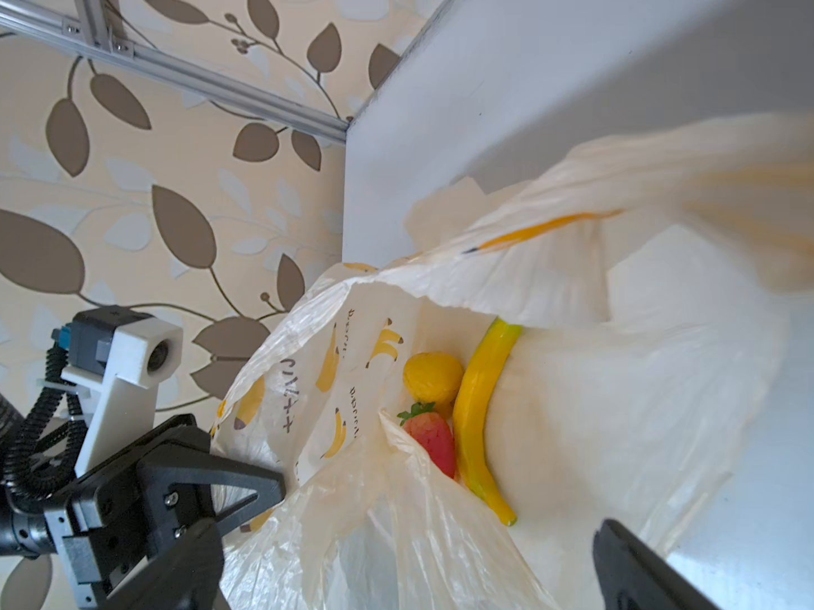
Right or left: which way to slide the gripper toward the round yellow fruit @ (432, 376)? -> right
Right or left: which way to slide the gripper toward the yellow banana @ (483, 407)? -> right
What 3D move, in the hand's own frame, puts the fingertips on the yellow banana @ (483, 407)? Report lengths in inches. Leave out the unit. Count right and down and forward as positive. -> 3.1, 5.9, 9.5
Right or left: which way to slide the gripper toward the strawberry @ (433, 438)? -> right
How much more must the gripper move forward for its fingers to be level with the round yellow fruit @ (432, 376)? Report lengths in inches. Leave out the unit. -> 10.7
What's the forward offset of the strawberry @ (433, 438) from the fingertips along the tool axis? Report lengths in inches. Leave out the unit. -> 8.8
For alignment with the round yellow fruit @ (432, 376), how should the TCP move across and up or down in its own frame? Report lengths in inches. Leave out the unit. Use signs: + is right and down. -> 1.2, 5.4
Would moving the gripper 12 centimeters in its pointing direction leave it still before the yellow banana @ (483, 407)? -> yep
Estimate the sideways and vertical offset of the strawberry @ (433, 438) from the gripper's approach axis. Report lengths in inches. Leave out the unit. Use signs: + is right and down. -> 1.1, 6.8
